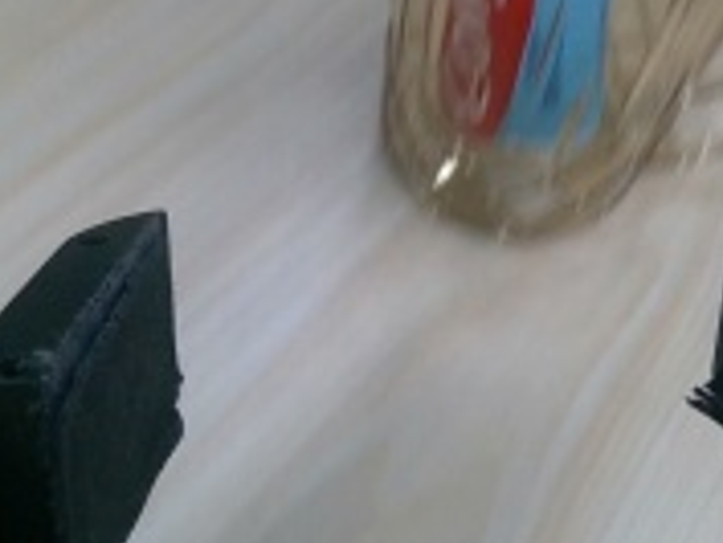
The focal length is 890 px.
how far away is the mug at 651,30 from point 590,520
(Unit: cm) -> About 10.4 cm.
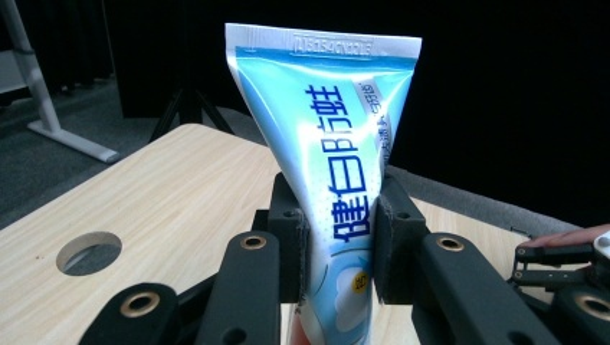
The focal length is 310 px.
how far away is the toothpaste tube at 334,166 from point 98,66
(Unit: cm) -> About 239.2 cm.
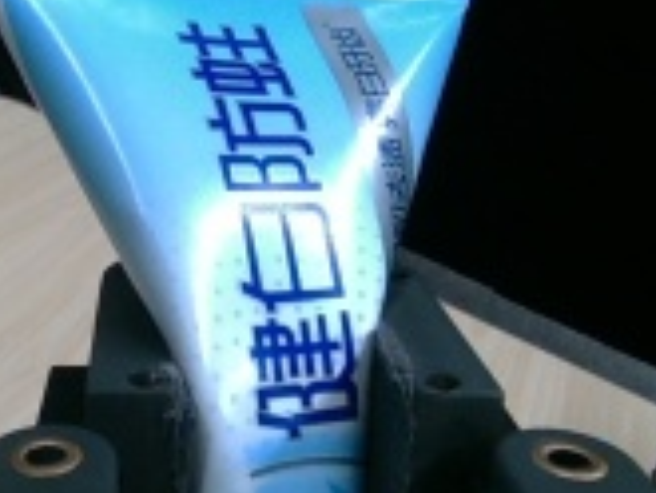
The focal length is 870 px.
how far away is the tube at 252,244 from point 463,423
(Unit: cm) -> About 2.6 cm.
